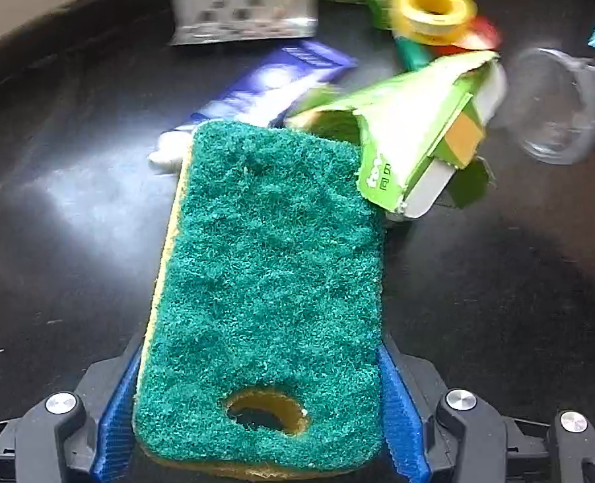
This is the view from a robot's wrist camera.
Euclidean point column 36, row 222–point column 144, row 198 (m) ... 0.09
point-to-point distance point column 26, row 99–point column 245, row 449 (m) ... 0.40
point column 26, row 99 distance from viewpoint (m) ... 0.33
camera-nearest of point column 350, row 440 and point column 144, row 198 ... point column 350, row 440
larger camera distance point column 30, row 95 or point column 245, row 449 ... point column 30, row 95
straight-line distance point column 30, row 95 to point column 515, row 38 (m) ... 0.48
